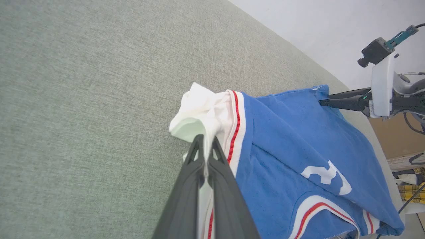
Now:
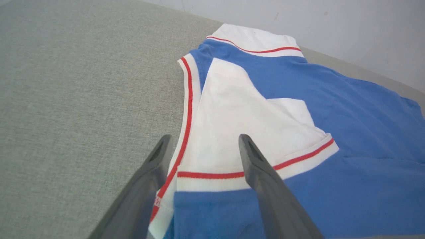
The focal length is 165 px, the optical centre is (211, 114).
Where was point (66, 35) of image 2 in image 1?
out of view
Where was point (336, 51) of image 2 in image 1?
[289, 34]
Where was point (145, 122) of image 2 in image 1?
[84, 16]
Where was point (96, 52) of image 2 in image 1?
out of view
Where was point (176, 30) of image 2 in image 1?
out of view
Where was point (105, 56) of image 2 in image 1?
out of view
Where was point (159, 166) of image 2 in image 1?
on the gripper
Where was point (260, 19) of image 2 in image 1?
out of view
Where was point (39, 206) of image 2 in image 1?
out of view
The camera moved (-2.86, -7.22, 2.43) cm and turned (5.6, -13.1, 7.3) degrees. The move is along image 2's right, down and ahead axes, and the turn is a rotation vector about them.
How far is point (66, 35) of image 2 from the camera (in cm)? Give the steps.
Same point in image 1: out of view, so can't triangulate
Depth by eye ≈ 21.8 cm
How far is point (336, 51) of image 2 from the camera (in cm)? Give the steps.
Same point in image 1: (289, 34)
Lens distortion: too large to triangulate
Depth by eye ≈ 51.7 cm
